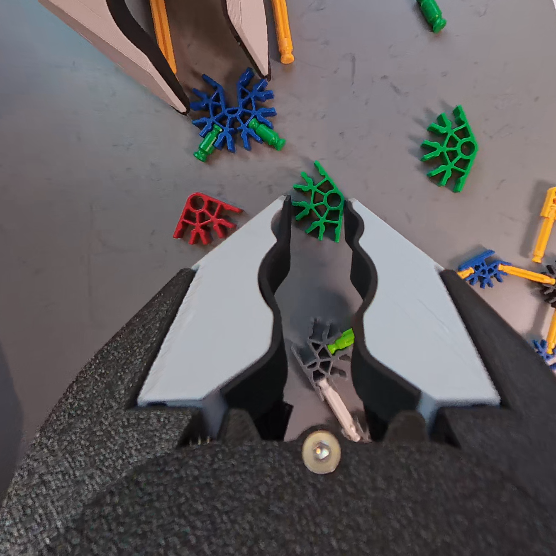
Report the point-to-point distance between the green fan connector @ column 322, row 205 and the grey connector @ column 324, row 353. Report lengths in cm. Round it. 7 cm
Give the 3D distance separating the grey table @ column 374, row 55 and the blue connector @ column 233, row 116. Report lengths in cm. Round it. 7 cm
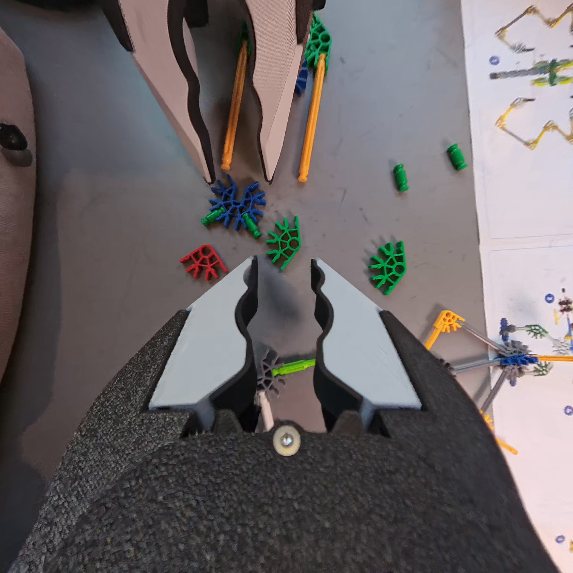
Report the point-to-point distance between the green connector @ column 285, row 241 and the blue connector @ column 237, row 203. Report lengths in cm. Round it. 4 cm
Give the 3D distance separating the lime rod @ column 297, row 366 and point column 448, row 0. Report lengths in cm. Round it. 28 cm
